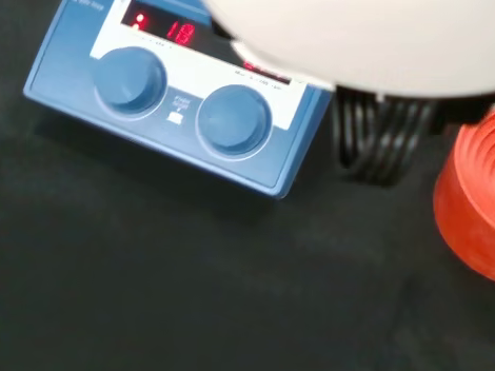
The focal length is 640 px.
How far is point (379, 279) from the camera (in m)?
0.337
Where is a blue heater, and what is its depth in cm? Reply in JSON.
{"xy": [191, 92], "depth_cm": 34.8}
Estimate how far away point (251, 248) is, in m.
0.345
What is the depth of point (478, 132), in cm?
33.3
